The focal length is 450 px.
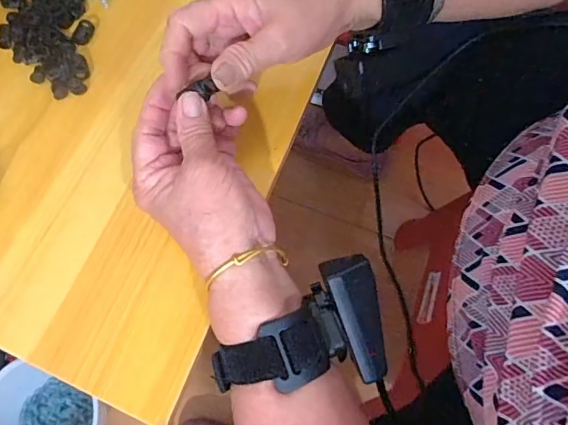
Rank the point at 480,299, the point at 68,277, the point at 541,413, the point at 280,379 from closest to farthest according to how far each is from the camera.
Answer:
the point at 541,413, the point at 280,379, the point at 68,277, the point at 480,299

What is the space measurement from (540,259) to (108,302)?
243mm

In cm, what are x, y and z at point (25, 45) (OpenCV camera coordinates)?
(-20.9, -13.4, 33.7)

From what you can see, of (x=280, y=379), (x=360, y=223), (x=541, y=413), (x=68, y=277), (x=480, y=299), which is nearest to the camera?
(x=541, y=413)

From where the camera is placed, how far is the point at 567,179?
248 millimetres

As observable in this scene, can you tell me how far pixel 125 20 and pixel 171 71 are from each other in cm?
14.3

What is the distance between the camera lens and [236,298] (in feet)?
0.815

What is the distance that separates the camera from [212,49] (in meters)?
0.291

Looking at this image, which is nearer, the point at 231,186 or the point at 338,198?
the point at 231,186

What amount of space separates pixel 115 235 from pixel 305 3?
0.624ft

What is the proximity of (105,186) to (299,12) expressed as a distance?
175 mm

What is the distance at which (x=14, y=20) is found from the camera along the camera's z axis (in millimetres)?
347

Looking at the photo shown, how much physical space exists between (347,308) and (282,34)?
16.4 centimetres

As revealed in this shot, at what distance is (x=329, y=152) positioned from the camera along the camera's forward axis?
849mm

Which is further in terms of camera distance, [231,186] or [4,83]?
[4,83]

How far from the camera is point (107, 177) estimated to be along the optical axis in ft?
1.013

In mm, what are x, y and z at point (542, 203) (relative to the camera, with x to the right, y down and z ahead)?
(136, -6, 251)

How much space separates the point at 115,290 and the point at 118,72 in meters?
0.171

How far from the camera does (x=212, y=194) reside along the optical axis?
245mm

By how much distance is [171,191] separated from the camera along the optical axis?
0.250 metres

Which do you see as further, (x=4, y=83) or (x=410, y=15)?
(x=4, y=83)

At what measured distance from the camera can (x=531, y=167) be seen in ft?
1.077

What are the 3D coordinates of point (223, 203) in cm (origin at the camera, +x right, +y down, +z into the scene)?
(-3.4, -0.5, 24.6)
